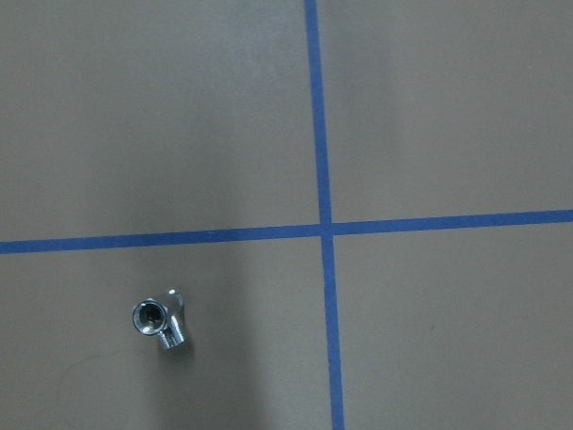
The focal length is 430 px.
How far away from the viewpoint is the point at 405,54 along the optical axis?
0.358 m

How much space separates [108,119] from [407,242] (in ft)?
0.877

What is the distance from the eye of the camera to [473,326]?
0.356 m

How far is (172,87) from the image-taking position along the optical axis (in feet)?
1.178

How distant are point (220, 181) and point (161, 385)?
17.5cm

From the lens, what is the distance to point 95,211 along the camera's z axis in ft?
1.177

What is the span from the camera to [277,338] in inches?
14.07

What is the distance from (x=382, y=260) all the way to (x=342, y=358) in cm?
8.7

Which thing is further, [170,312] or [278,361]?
[278,361]

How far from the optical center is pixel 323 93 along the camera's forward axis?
0.358m

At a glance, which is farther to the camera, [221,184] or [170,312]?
[221,184]

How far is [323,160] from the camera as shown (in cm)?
35.8

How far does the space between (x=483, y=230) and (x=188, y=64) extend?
10.99 inches

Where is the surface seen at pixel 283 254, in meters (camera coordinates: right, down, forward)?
(-0.002, 0.033, 0.358)

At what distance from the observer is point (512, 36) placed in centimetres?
35.7

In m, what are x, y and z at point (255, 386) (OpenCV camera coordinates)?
(-0.026, 0.141, 0.357)

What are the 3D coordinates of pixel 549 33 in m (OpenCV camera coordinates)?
(0.217, -0.150, 0.357)

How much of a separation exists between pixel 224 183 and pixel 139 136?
80 millimetres

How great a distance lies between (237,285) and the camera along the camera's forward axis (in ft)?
1.175

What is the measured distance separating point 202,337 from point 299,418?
0.340 ft

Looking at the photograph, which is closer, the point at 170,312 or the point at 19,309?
the point at 170,312
